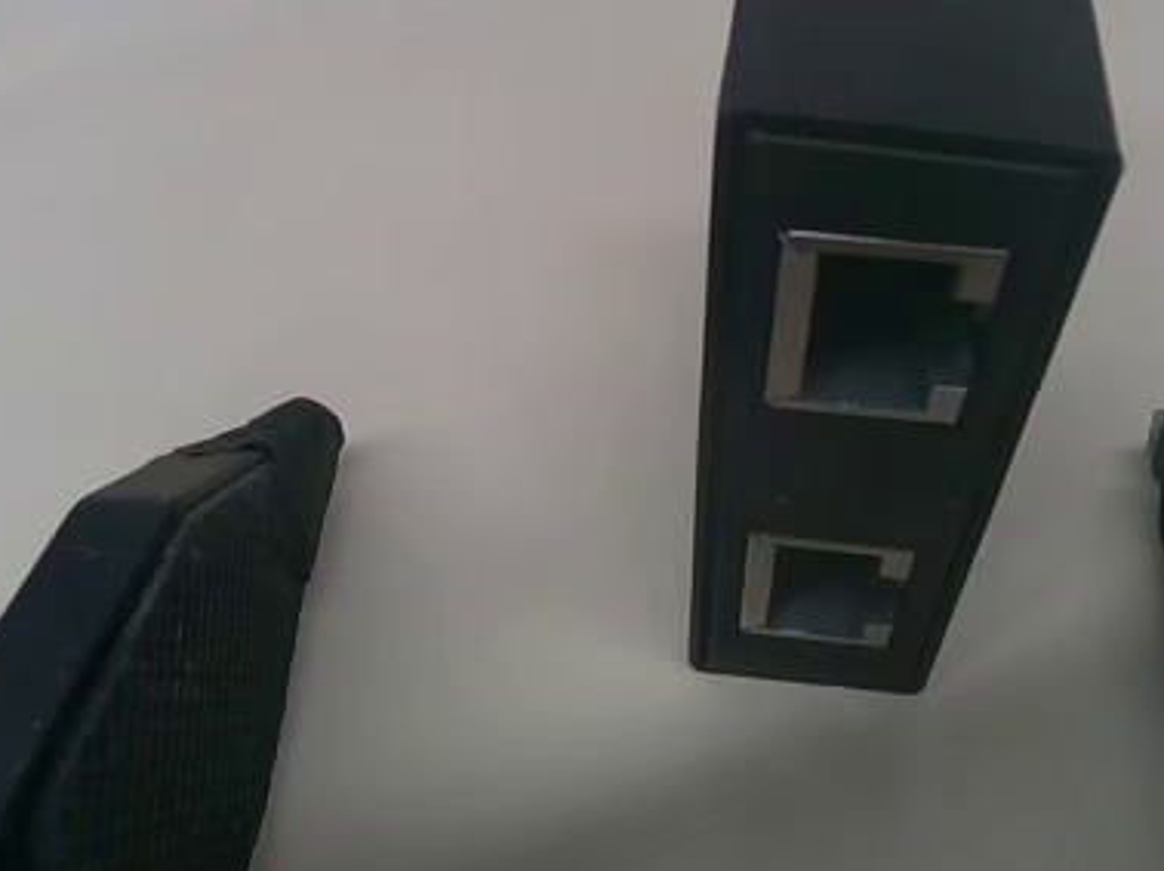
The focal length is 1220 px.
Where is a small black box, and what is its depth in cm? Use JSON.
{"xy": [903, 158], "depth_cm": 6.0}
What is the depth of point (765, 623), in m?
0.086
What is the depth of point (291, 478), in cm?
8.8
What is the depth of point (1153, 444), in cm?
10.1
